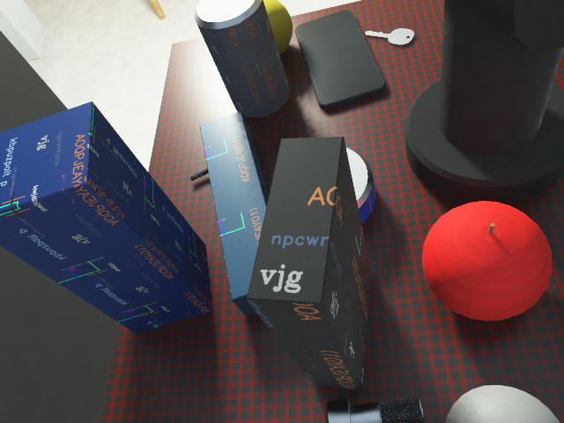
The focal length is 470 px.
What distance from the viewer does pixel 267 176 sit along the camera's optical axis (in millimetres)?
466

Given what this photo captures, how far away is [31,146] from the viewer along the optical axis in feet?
0.906

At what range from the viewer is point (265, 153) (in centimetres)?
48.3

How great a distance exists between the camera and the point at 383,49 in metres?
0.524

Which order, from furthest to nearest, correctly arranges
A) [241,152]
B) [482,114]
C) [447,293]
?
[241,152], [482,114], [447,293]

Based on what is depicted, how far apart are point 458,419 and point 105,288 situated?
246 millimetres

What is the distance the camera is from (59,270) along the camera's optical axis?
30.7cm

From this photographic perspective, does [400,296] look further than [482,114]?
Yes

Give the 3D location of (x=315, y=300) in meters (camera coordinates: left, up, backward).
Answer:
(-0.014, -0.039, -0.202)

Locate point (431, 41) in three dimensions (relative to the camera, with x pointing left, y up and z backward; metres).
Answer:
(-0.164, 0.186, -0.512)

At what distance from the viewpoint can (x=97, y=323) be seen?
2.434 ft

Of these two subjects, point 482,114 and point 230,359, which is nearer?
point 482,114

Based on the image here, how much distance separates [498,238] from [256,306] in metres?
0.168

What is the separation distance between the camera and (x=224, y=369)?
37.0 centimetres

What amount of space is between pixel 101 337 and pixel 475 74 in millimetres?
671

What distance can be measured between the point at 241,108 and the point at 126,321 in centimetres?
25.0

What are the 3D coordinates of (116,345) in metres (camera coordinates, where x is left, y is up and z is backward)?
(0.143, -0.116, -0.404)

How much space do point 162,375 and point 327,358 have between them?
0.555 ft

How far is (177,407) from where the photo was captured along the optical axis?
0.362 metres

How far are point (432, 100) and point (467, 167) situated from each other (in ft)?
0.265

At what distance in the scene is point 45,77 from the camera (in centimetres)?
183.0

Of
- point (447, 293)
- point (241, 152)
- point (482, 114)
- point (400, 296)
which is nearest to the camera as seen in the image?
point (447, 293)
